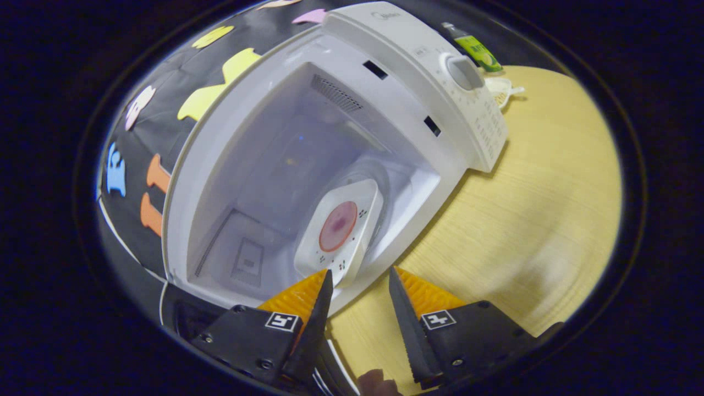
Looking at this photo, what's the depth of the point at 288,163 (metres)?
0.346
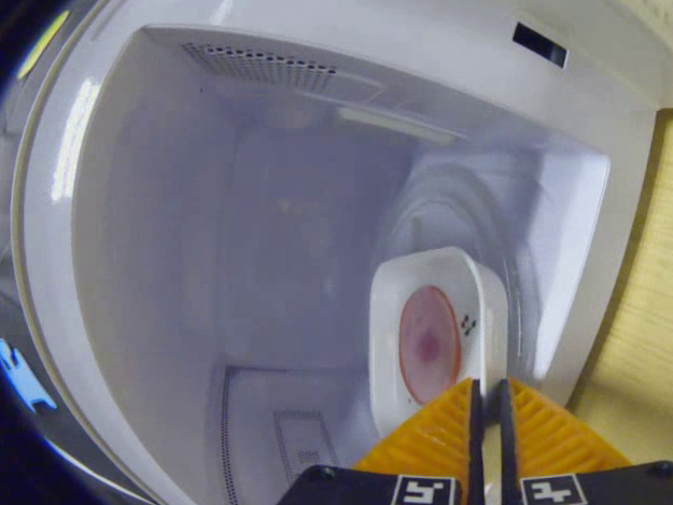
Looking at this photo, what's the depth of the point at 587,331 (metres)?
0.127
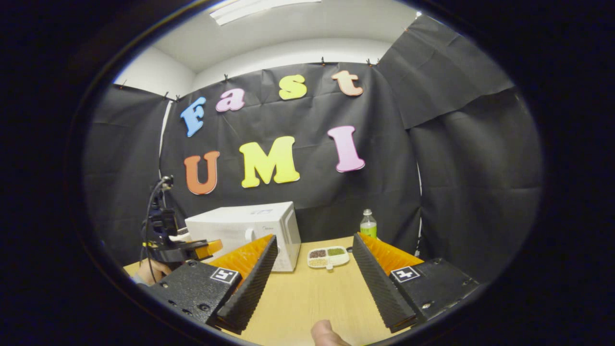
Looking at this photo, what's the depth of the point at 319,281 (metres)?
0.383
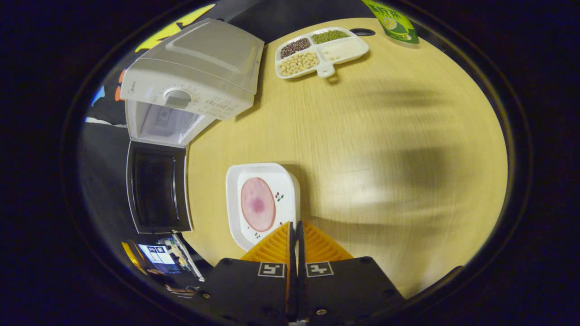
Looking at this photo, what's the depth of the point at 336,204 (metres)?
0.150
